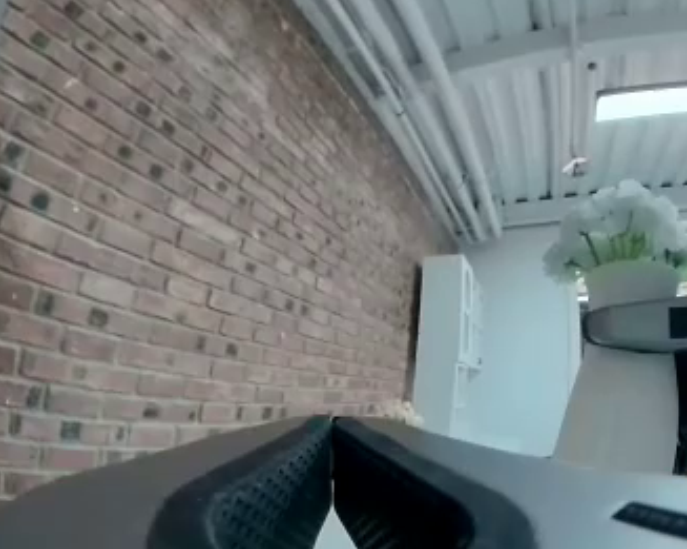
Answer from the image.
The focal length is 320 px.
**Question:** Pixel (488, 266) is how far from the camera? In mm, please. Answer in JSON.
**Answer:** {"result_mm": 2953}

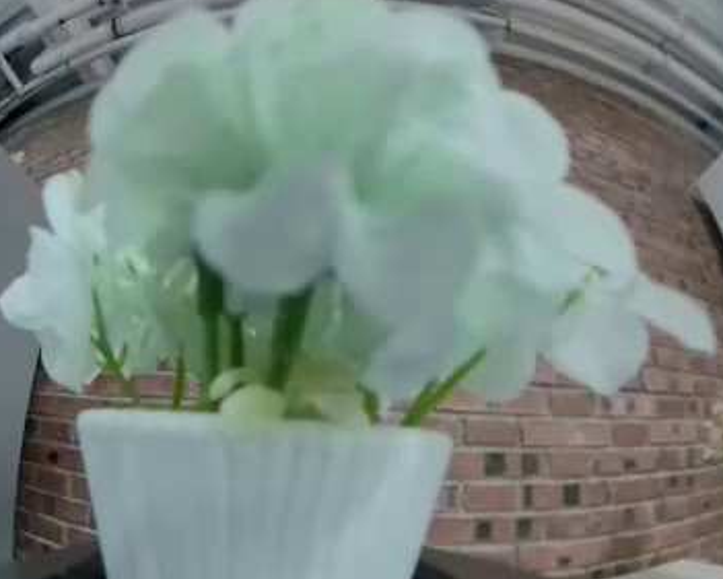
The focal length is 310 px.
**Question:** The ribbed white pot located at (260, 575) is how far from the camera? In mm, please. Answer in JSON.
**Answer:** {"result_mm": 34}

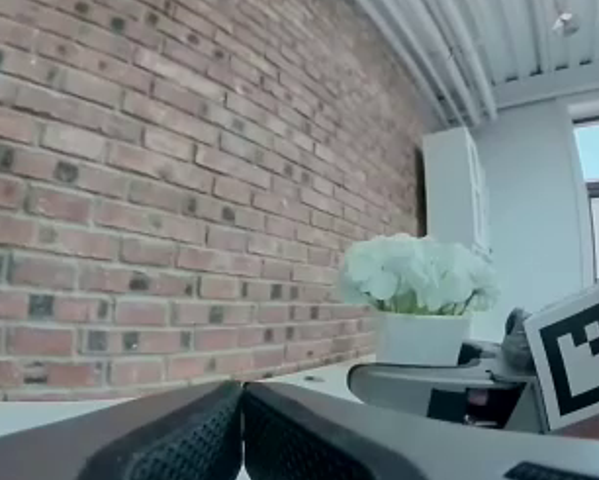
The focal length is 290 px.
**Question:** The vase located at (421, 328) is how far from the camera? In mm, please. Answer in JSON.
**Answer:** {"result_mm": 195}

